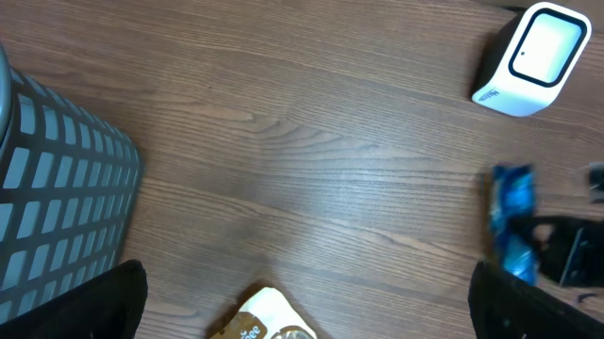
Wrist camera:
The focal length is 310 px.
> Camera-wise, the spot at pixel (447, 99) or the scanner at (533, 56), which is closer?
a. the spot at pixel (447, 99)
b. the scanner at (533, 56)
b
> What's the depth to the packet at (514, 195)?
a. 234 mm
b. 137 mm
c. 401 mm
c
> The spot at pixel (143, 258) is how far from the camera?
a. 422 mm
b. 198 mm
a
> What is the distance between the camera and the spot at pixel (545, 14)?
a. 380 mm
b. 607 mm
a
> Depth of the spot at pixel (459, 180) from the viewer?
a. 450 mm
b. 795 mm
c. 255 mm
a
